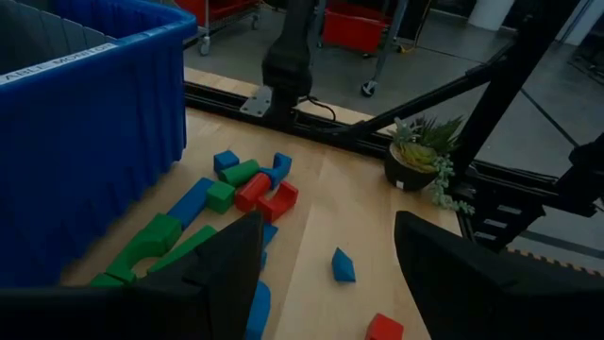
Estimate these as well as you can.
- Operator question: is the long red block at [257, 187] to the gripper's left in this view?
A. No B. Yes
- B
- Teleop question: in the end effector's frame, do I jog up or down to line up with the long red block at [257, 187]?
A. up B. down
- B
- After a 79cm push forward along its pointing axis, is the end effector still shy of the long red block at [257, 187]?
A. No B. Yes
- A
